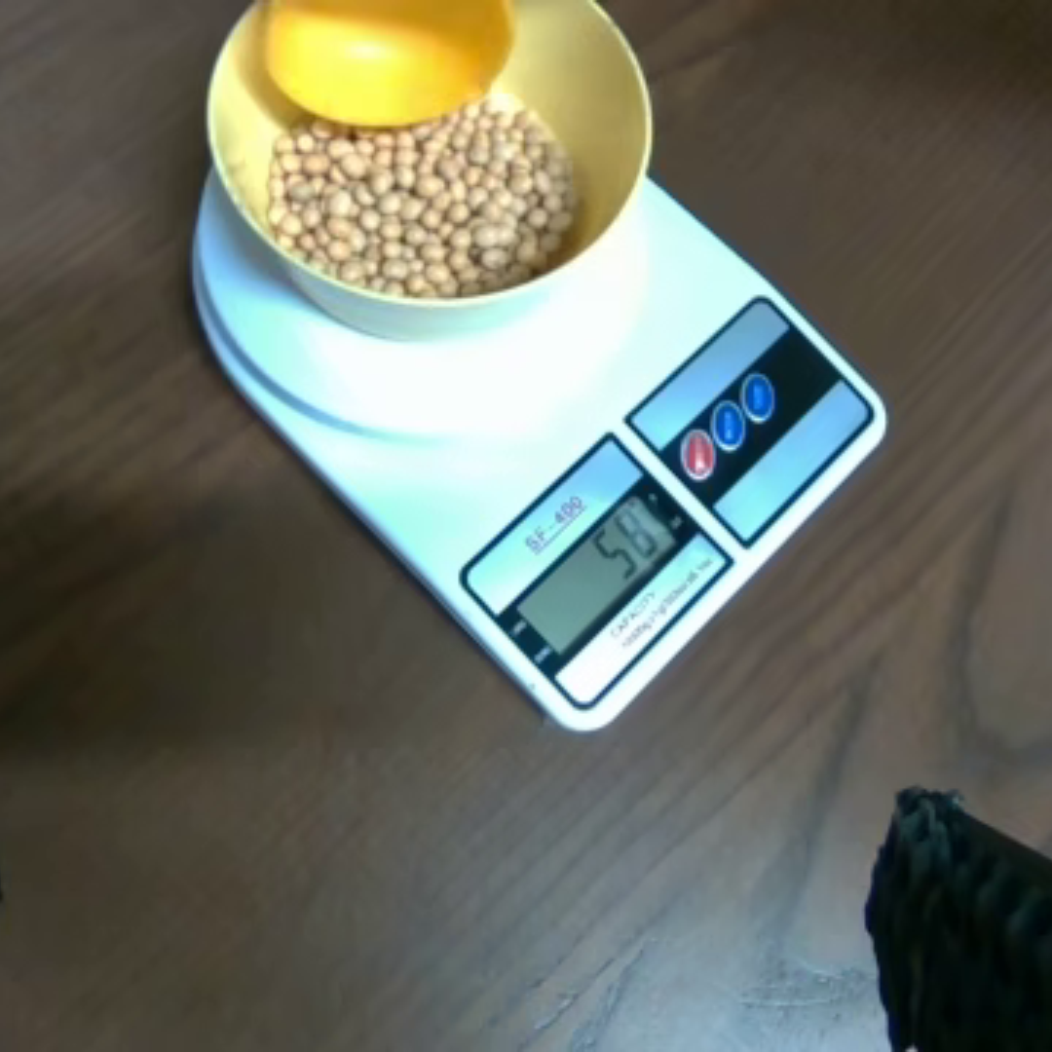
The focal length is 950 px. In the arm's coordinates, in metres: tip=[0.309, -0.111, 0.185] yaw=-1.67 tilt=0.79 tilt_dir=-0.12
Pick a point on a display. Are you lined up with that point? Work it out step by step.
Display: pixel (618, 556)
Going straight down, the gripper lands at: (414, 859)
Offset right in the image ≈ 0.060 m
Offset up in the image ≈ 0.087 m
Image right, in the arm's axes = (cos(yaw), sin(yaw)) = (cos(-1.67), sin(-1.67)) = (-0.099, -0.995)
Image up, in the arm's axes = (-sin(yaw), cos(yaw)) = (0.995, -0.099)
Move = offset right · image right + offset up · image up = 0.060 · (-0.099, -0.995) + 0.087 · (0.995, -0.099) = (0.081, -0.068) m
New position = tip + move = (0.309, -0.111) + (0.081, -0.068) = (0.390, -0.179) m
Distance to move = √(0.081² + (-0.068)²) = 0.106 m
Lined up (within 0.02 m)? 0.106 ≥ 0.02, so no
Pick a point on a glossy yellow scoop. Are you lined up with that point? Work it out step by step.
Glossy yellow scoop: pixel (378, 62)
Going straight down, the gripper lands at: (414, 859)
Offset right in the image ≈ -0.016 m
Offset up in the image ≈ 0.208 m
Image right, in the arm's axes = (cos(yaw), sin(yaw)) = (cos(-1.67), sin(-1.67)) = (-0.099, -0.995)
Image up, in the arm's axes = (-sin(yaw), cos(yaw)) = (0.995, -0.099)
Move = offset right · image right + offset up · image up = -0.016 · (-0.099, -0.995) + 0.208 · (0.995, -0.099) = (0.209, -0.005) m
New position = tip + move = (0.309, -0.111) + (0.209, -0.005) = (0.518, -0.116) m
Distance to move = √(0.209² + (-0.005)²) = 0.209 m
Lined up (within 0.02 m)? 0.209 ≥ 0.02, so no
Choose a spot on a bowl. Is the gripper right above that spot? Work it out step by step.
Bowl: pixel (571, 77)
Going straight down, the gripper lands at: (414, 859)
Offset right in the image ≈ 0.041 m
Offset up in the image ≈ 0.216 m
Image right, in the arm's axes = (cos(yaw), sin(yaw)) = (cos(-1.67), sin(-1.67)) = (-0.099, -0.995)
Image up, in the arm's axes = (-sin(yaw), cos(yaw)) = (0.995, -0.099)
Move = offset right · image right + offset up · image up = 0.041 · (-0.099, -0.995) + 0.216 · (0.995, -0.099) = (0.211, -0.062) m
New position = tip + move = (0.309, -0.111) + (0.211, -0.062) = (0.520, -0.173) m
Distance to move = √(0.211² + (-0.062)²) = 0.220 m
Lined up (within 0.02 m)? 0.220 ≥ 0.02, so no
